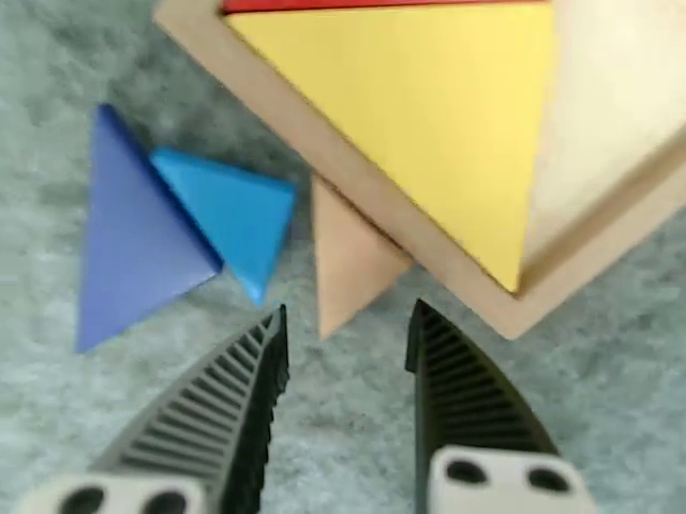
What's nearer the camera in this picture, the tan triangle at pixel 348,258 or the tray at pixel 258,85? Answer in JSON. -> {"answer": "tray"}
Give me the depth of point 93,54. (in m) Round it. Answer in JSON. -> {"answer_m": 0.11}
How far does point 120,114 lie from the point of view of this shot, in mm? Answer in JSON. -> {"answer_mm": 110}
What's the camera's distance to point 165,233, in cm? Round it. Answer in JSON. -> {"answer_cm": 11}
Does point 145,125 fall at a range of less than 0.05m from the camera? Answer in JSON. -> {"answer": false}
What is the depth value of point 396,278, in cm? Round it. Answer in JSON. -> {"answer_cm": 13}
